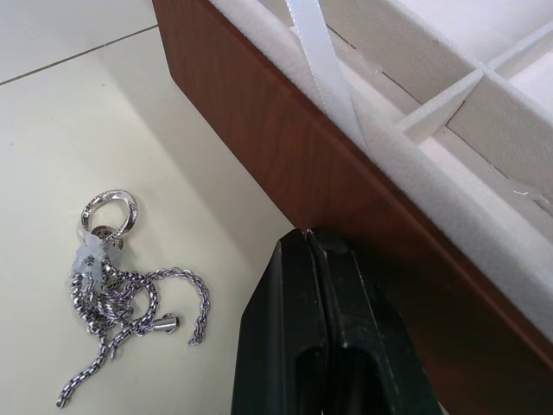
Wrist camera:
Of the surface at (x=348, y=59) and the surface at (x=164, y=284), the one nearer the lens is the surface at (x=164, y=284).
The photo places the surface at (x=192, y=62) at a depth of 11.5 cm.
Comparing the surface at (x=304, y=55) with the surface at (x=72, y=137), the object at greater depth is the surface at (x=72, y=137).
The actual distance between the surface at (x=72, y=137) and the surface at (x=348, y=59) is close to 11.8 cm.
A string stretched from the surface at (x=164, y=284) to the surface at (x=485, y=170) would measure 12.0 cm.
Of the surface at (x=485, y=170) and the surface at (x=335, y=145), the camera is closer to the surface at (x=335, y=145).
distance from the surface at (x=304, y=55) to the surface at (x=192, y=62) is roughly 6.1 cm
